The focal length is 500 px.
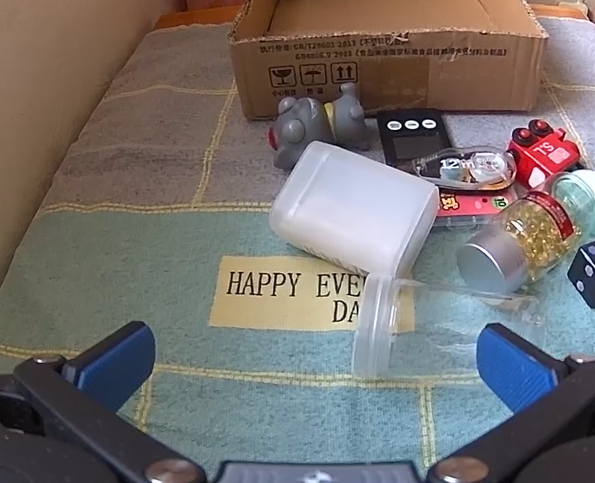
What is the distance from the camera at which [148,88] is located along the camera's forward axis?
0.454 metres

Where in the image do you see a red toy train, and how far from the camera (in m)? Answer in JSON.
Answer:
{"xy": [545, 156], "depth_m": 0.311}

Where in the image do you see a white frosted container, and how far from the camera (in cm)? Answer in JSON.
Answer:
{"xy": [356, 213], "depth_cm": 27.5}

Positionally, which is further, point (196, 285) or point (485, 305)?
point (196, 285)

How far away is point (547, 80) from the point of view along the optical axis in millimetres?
418

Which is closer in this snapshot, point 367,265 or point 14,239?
point 367,265

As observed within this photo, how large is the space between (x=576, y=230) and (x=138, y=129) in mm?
349

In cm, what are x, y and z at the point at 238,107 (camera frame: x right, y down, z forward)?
(-5.3, -11.9, 42.7)

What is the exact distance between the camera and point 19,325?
0.296 meters

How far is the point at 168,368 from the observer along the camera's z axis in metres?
0.271

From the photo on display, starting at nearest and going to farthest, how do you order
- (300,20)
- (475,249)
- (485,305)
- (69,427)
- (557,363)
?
(69,427) → (557,363) → (475,249) → (485,305) → (300,20)

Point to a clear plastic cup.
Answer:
(389,328)

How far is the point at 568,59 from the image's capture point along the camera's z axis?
445mm

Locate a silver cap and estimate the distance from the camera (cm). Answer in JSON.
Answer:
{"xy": [493, 262], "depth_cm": 24.7}

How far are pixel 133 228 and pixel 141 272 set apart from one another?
43mm

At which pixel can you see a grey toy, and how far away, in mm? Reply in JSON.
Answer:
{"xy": [316, 126], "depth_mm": 346}

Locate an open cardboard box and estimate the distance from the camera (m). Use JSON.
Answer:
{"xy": [389, 77], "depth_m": 0.367}

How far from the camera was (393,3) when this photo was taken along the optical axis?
51.9cm

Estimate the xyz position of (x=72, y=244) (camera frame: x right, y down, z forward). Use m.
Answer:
(-0.166, 0.004, 0.339)

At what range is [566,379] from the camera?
0.082m

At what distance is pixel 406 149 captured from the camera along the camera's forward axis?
359 mm

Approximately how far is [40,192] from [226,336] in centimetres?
22.9

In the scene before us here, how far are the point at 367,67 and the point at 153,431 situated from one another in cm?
29.4
